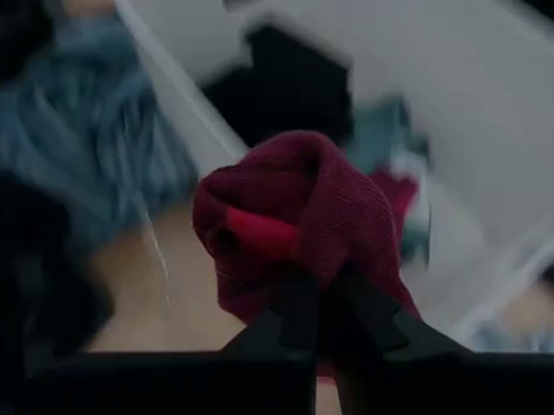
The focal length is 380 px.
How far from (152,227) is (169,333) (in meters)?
0.126

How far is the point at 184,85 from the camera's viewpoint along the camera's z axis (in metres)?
0.260

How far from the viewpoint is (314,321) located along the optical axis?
0.222 feet

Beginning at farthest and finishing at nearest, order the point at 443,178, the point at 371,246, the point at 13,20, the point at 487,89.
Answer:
the point at 443,178, the point at 487,89, the point at 13,20, the point at 371,246

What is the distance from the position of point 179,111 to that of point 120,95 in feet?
0.361

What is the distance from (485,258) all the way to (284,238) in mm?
420

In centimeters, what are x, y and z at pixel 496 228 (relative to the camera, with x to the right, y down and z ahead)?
(26.7, 2.6, 44.6)

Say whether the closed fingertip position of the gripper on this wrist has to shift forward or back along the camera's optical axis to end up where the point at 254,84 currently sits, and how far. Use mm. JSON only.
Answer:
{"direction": "forward", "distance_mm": 217}

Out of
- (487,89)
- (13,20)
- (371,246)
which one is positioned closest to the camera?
(371,246)

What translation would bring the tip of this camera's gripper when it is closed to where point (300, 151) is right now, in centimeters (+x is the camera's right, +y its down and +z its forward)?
(-0.6, -3.6, 0.4)

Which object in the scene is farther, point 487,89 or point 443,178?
point 443,178

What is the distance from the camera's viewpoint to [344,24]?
0.493m

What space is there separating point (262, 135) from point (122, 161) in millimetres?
177

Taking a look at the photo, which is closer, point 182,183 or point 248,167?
point 248,167

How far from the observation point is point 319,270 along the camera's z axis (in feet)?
0.302

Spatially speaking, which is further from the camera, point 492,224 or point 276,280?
point 492,224

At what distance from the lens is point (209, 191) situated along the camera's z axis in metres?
0.114

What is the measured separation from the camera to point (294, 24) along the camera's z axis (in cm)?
44.9

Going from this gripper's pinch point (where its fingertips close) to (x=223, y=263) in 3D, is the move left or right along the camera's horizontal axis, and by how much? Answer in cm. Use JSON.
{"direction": "left", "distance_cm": 2.9}

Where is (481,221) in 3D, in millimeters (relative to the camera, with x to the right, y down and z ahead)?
(256, 18, 460)

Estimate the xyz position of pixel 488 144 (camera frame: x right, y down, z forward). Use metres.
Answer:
(0.238, -0.071, 0.414)

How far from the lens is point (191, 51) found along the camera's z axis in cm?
38.3

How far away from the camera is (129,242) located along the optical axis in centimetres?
43.4

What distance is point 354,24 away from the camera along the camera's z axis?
1.585 ft

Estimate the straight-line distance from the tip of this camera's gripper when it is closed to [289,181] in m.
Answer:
0.029

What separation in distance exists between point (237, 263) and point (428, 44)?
409 mm

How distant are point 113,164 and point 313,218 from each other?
14.71 inches
